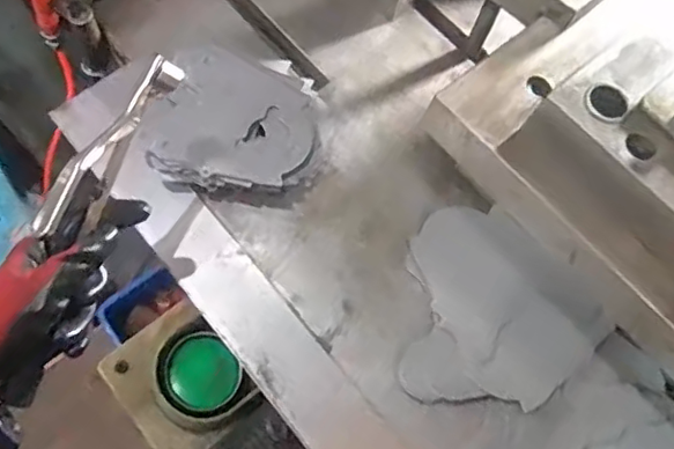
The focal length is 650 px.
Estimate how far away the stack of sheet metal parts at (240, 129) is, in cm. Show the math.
Edge pixels: (141, 123), (320, 122)
Real size ≈ 17.3 cm
Size in the image = √((320 - 141)² + (123 - 122)²) = 179 px
Distance = focal length × real size / size in the image = 650 × 17.3 / 179 = 62.8 cm
